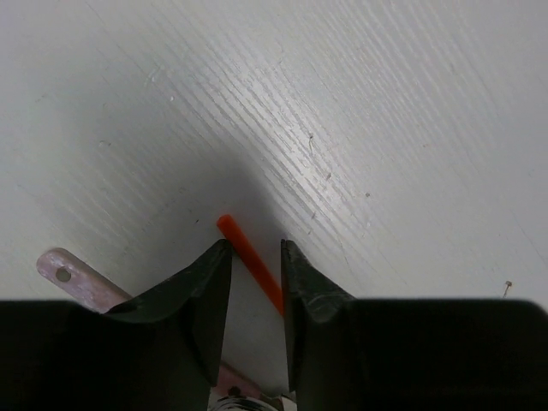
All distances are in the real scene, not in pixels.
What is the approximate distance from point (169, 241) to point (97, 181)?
0.040 meters

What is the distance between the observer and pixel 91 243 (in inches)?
5.75

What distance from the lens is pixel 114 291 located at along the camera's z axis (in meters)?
0.147

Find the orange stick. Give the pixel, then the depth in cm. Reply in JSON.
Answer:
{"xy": [253, 261], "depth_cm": 15.3}

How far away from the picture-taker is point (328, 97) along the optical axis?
146 millimetres

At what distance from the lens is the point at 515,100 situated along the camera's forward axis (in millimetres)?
153

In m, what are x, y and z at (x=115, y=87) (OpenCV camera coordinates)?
(-0.063, -0.050, 0.137)

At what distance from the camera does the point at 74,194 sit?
142mm

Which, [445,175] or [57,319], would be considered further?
[445,175]

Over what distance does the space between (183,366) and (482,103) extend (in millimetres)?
163

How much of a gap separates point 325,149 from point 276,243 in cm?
4.8

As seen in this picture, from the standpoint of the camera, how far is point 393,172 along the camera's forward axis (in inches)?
6.04

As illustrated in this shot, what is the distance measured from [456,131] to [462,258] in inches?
2.41

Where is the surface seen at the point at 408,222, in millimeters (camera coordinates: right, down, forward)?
(66, 6, 158)

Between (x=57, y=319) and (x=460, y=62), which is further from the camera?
(x=460, y=62)

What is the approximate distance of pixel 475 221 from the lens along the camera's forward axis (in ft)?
0.527

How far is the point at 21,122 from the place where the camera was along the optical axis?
0.447ft

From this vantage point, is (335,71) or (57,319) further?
(335,71)
